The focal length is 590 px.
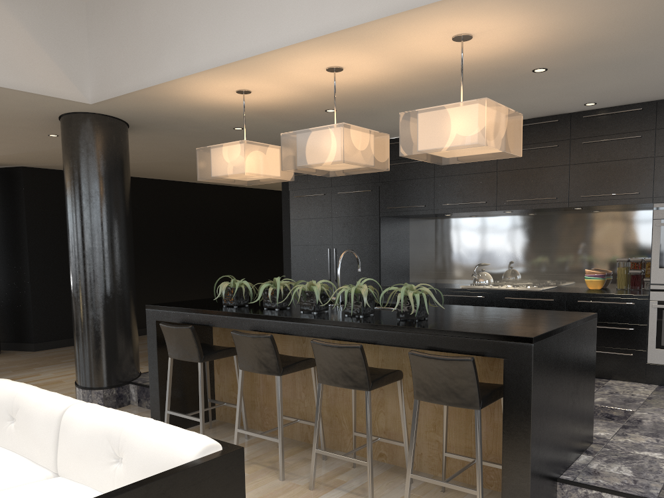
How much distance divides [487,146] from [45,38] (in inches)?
143

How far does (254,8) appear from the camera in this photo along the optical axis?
389cm

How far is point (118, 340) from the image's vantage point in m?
5.51

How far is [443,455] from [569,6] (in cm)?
257

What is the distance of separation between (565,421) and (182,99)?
3.79 metres

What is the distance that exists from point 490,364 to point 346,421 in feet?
3.99

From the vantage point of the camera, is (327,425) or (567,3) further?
(327,425)

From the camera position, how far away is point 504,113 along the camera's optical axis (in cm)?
344

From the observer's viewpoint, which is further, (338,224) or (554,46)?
(338,224)

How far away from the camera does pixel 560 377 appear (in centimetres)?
312

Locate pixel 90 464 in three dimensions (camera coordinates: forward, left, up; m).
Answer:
(2.45, 1.04, -0.93)

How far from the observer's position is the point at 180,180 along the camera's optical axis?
10.9 m

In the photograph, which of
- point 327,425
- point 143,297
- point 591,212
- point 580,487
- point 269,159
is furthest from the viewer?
point 143,297

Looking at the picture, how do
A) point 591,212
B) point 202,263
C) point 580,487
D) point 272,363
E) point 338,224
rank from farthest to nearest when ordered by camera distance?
point 202,263 > point 338,224 > point 591,212 > point 272,363 > point 580,487

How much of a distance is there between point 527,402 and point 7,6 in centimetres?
460

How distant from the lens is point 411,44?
12.3ft

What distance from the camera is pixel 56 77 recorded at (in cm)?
486

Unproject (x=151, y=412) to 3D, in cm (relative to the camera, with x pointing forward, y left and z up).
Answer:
(468, 147, -133)

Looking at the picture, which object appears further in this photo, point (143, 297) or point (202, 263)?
point (202, 263)

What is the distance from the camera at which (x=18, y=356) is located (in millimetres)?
8264

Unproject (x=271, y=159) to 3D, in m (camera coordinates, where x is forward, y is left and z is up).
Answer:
(4.59, 0.47, 0.69)

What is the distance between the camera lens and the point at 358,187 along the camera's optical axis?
720 cm

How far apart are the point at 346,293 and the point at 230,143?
5.15 feet
